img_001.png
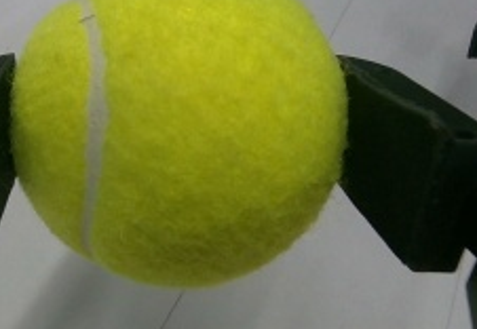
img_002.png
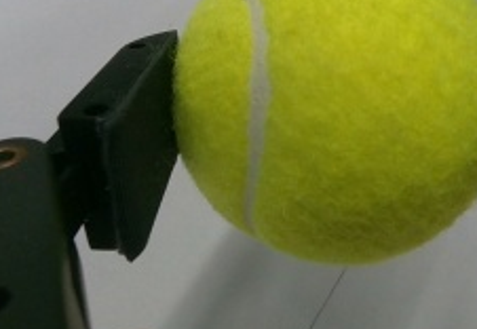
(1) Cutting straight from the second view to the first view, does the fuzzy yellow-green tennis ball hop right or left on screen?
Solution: left
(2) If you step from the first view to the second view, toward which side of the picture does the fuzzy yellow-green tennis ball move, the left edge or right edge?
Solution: right edge
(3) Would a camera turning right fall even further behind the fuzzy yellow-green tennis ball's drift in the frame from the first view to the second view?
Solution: no
